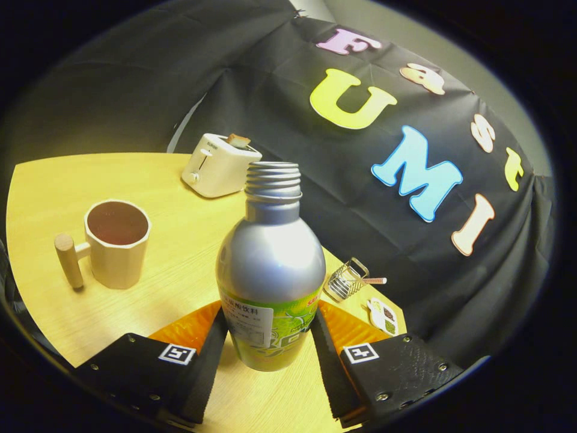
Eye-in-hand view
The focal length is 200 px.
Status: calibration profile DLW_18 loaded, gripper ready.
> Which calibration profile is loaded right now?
DLW_18
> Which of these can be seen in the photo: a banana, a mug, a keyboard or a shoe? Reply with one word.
Mug
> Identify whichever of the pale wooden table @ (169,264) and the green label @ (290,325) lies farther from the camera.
pale wooden table
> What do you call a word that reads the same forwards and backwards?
A palindrome
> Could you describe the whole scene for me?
A gripper with black and orange fingers holds a silver bottle with a green label above a light wooden table. A white mug with a wooden handle and a cream toaster also sit on the table. Behind them, colorful letters hang on a black cloth backdrop.
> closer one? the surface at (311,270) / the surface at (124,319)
surface at (311,270)
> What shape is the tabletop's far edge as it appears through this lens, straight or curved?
Curved
